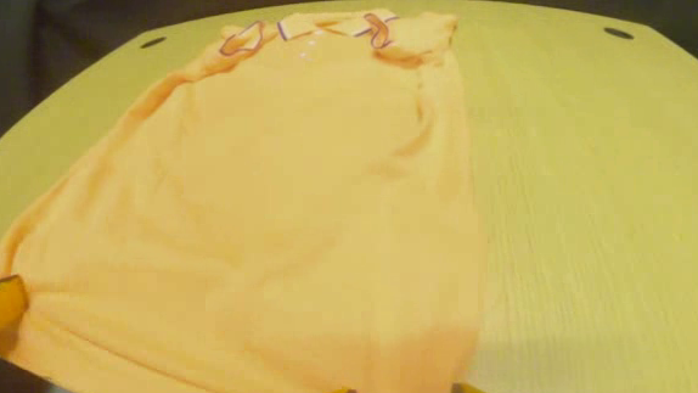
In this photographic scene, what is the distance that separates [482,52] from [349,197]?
29.2cm

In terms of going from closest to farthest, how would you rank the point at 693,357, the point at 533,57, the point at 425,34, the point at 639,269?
the point at 693,357, the point at 639,269, the point at 533,57, the point at 425,34

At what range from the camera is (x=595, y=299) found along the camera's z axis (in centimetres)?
15.1

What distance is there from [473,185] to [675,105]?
29.7 centimetres

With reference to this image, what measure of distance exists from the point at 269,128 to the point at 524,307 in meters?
0.235

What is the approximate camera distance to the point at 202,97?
36.5cm

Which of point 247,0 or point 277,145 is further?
point 247,0

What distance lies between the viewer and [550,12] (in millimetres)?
564

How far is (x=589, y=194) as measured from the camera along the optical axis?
0.679ft

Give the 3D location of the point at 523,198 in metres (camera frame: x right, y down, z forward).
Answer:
(0.101, 0.000, 0.210)

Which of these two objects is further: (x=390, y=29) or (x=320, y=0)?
(x=320, y=0)

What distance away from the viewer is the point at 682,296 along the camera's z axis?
0.141 m

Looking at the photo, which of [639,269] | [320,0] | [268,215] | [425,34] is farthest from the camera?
[320,0]

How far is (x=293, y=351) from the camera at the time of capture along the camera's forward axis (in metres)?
0.149

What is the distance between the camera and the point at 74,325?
0.539ft

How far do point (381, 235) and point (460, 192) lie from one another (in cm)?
5.8

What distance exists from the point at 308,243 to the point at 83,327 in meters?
0.140

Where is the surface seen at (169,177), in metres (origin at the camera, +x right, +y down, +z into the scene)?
(-0.131, -0.019, 0.263)

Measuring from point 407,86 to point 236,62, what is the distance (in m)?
0.221

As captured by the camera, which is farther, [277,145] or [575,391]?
[277,145]

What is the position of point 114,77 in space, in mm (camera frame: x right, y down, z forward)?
(-377, -222, 510)

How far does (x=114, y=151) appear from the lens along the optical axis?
302 millimetres

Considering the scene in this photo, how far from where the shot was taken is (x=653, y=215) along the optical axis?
0.611 feet
